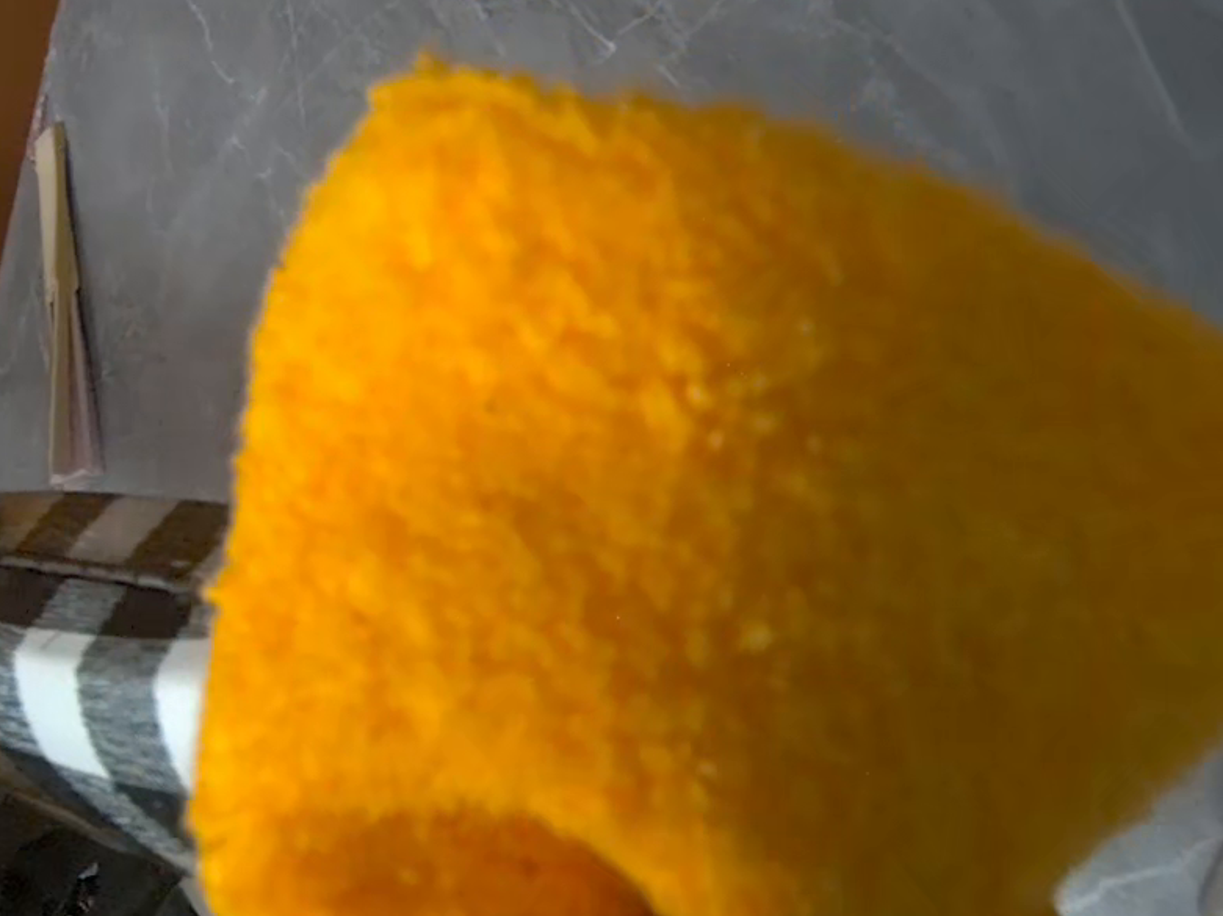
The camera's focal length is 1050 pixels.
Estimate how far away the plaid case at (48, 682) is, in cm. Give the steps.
Physical size ≈ 4.6 cm
Edges: (36, 804), (67, 494)
Size in the image = √((67 - 36)² + (804 - 494)²) = 312 px
Distance from the camera = focal length × physical size / size in the image = 1050 × 4.6 / 312 = 15.5 cm
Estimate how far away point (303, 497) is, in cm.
6.7
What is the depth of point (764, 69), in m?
0.332
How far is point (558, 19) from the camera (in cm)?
38.7
